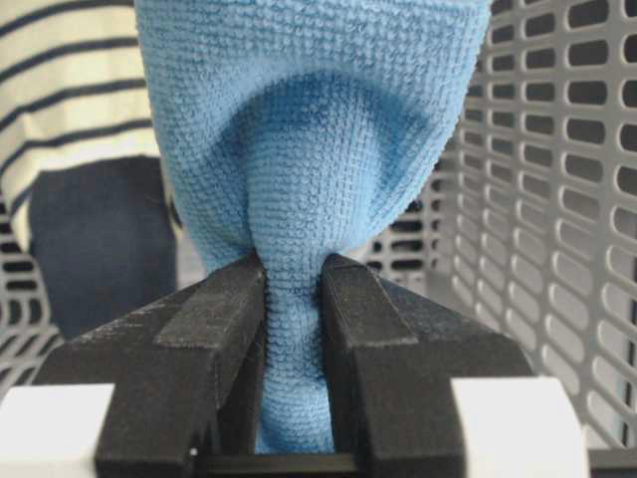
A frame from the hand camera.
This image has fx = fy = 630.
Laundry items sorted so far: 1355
Question: camera to the blue cloth @ [309, 149] distance pls
A rough figure will do.
Answer: I'd say 13 cm.

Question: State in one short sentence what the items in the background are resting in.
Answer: They are in a grey plastic basket with oval holes.

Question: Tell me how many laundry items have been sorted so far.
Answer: 1355 items

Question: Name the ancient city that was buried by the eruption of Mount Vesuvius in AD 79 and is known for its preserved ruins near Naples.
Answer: Pompeii

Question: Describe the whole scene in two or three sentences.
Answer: A gripper with dark fingers is holding a light blue, towel-like cloth up close to the camera. Behind it is a grey plastic basket with rows of oval holes. On the left, a cream fabric with dark stripes and a dark piece of fabric can be seen in the basket.

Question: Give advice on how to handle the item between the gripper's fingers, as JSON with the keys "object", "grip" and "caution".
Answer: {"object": "light blue cloth", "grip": "pinch the gathered fabric firmly between both fingers", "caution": "lift slowly so that it doesn't snag on the basket or slip out"}

